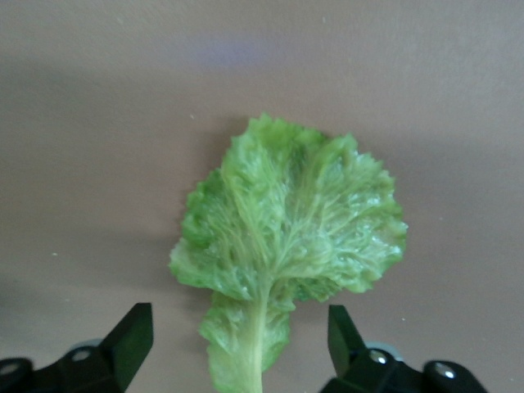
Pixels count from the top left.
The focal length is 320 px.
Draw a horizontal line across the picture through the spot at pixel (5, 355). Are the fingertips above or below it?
The fingertips appear above the spot at pixel (5, 355) in the picture.

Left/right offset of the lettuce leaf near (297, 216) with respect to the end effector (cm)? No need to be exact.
3 centimetres right or so.

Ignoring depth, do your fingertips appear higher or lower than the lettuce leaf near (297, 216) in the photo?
In the photo, the fingertips appear lower than the lettuce leaf near (297, 216).

